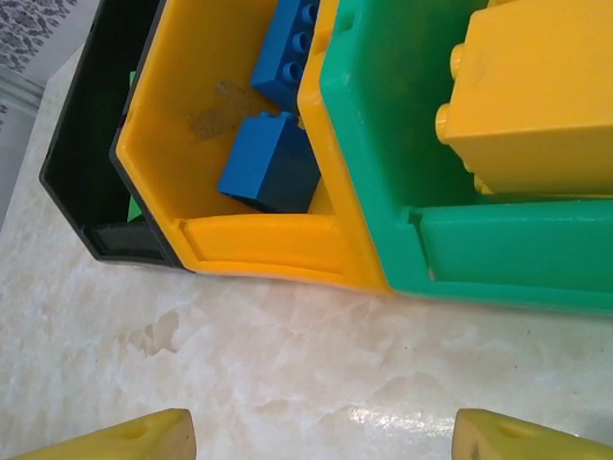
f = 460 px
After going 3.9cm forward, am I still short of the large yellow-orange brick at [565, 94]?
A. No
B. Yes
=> A. No
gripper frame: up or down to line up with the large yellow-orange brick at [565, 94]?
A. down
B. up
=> B. up
